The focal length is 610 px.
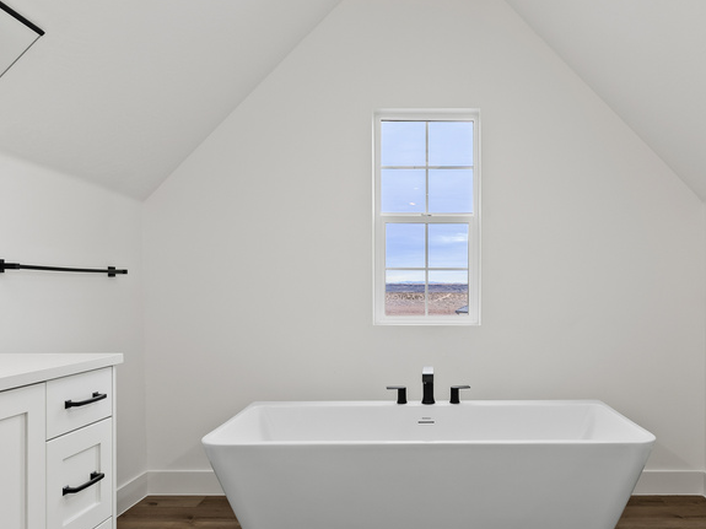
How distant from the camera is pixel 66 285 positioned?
278cm

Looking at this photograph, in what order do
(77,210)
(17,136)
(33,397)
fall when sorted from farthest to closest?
(77,210)
(17,136)
(33,397)

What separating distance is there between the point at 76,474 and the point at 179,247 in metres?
1.79

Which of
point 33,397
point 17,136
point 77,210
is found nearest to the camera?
point 33,397

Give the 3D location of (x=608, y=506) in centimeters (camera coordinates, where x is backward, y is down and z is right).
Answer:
(-211, 89, 94)

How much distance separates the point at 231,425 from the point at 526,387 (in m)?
1.53

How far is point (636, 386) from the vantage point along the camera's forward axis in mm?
3082

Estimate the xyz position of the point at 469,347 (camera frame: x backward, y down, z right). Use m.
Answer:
(-3.21, 0.45, 0.64)

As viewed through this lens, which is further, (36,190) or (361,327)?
(361,327)

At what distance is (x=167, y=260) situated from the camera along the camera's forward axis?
3.43m

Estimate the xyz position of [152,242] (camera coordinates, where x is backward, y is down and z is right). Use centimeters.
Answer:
(-346, -11, -106)

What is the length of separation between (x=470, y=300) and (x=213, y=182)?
60.5 inches

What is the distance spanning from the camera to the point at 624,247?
10.3 ft

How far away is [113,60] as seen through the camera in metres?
2.41

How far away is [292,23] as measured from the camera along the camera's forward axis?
3.19 metres

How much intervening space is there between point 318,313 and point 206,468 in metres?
1.03

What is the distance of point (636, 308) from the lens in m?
3.10

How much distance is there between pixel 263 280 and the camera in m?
3.35

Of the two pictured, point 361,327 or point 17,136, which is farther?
point 361,327

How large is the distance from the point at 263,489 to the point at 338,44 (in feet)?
7.58

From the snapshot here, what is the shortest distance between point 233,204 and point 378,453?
174cm

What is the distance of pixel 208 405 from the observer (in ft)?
11.1

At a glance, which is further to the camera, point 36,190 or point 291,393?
point 291,393
